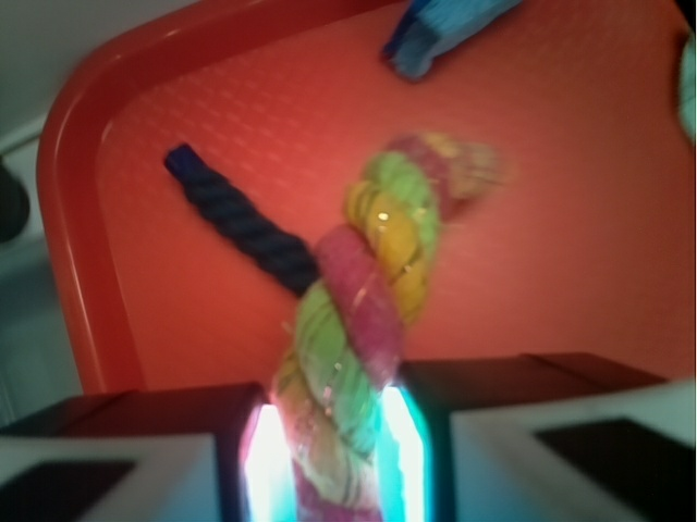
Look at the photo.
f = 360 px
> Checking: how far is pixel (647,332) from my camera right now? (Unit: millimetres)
It's roughly 133mm from the lens.
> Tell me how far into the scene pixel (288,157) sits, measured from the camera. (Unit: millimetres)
142mm or so.
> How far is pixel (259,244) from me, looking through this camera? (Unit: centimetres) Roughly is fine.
The camera is 14cm from pixel (259,244).
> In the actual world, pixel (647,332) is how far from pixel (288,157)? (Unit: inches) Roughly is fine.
It comes to 6in.
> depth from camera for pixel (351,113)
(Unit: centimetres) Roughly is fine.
I'd estimate 14cm.
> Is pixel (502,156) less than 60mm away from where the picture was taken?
nope
